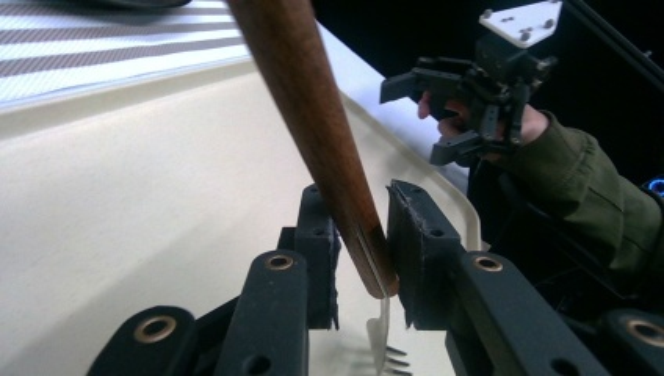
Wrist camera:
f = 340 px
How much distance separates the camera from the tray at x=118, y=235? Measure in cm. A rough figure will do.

14 centimeters

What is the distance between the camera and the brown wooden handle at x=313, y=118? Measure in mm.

64 millimeters

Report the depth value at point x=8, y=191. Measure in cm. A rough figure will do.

13 centimeters

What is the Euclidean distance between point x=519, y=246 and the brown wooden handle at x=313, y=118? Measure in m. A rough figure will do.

0.46 meters

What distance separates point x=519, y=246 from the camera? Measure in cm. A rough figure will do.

44 centimeters

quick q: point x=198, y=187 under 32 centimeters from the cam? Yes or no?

yes

